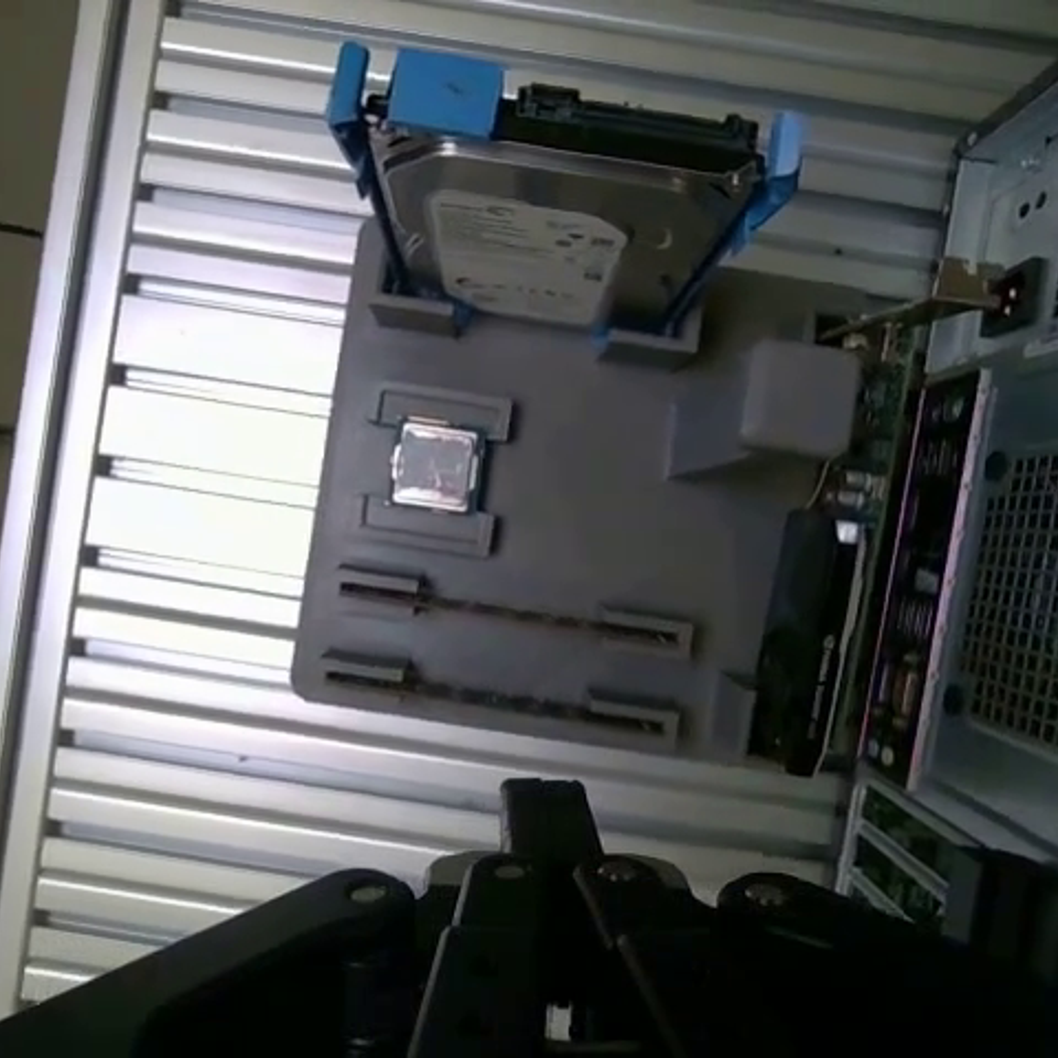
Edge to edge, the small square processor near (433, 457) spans 3 cm.
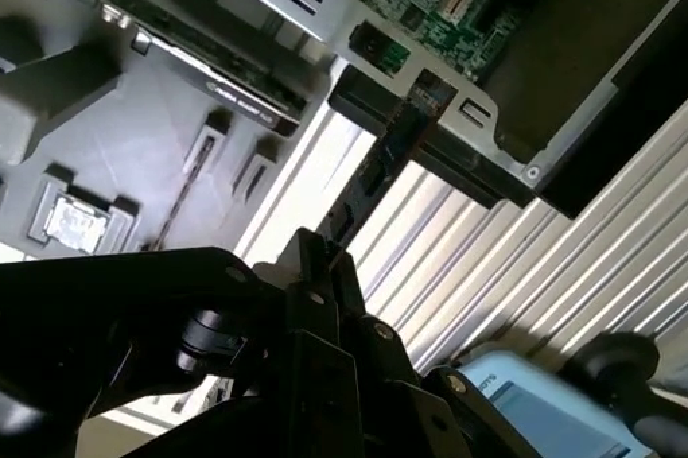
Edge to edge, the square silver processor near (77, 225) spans 4 cm.
